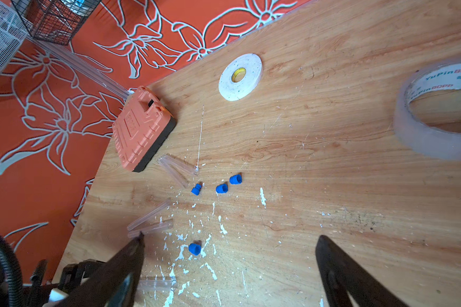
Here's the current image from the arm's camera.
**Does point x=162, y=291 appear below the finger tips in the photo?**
Yes.

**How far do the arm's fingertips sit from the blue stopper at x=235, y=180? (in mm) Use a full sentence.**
Measured at the fingertips, my distance to the blue stopper at x=235, y=180 is 229 mm.

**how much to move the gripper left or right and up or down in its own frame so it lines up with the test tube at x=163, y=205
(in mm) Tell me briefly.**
It's 163 mm left and 220 mm down.

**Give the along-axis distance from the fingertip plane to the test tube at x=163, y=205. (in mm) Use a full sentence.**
Along where the gripper points, the separation between its tips and the test tube at x=163, y=205 is 253 mm.

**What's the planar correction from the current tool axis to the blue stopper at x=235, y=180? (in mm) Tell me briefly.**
You'd move 6 mm right and 110 mm down.

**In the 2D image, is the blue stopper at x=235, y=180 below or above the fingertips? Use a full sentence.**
In the 2D image, the blue stopper at x=235, y=180 is above the fingertips.

